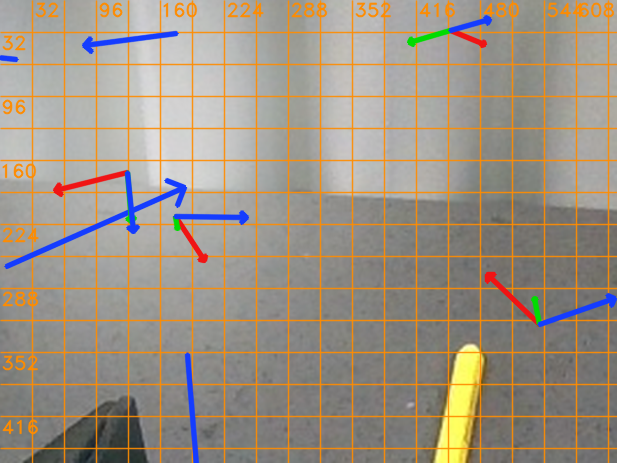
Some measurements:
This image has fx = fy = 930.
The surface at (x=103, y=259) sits 62.6 centimeters from the camera.
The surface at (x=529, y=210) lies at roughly 66.4 centimeters from the camera.
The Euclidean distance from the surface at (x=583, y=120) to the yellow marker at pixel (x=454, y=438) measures 27.7 centimeters.
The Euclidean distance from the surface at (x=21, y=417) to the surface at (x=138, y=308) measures 10.4 centimeters.
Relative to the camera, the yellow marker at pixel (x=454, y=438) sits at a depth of 45.3 centimeters.
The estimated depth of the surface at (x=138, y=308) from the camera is 57.6 centimeters.
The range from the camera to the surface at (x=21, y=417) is 49.6 centimeters.
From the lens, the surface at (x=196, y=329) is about 55.7 centimeters away.
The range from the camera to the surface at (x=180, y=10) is 62.9 centimeters.
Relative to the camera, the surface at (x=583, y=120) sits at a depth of 62.7 centimeters.
